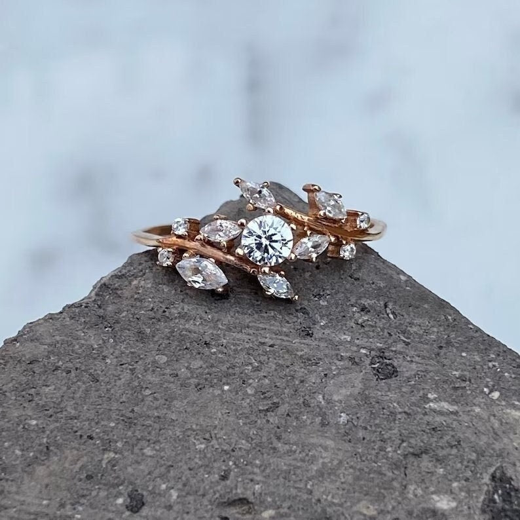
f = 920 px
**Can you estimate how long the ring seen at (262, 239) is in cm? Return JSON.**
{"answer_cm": 1.9}

